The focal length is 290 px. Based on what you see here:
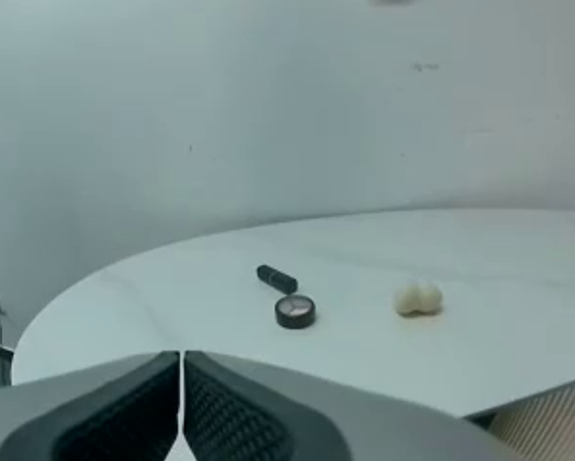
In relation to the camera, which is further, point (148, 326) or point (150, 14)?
point (150, 14)

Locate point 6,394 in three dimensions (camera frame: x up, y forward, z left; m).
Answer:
(-0.047, 0.049, 0.069)

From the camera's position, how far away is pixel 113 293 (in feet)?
1.477

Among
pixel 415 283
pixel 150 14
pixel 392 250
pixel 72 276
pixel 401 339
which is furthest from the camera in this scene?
pixel 72 276

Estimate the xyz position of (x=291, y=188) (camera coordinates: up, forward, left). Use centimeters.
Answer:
(10.1, 73.3, -1.2)

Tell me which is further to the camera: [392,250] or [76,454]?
[392,250]

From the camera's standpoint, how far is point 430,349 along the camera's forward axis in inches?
12.00

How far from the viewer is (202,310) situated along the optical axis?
400 mm

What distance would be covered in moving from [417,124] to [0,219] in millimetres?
1467

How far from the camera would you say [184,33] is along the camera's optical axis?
0.614 metres

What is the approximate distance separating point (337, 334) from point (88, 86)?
0.875 meters

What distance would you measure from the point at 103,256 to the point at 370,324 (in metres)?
0.827

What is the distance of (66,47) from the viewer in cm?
60.7

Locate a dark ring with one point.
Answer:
[295, 312]

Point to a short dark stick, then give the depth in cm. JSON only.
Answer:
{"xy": [275, 279], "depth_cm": 44.5}

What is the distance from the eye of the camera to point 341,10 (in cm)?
60.3

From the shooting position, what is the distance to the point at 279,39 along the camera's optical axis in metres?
0.624

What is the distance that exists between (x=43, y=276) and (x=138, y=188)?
2.029 ft

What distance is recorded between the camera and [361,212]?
0.745 metres
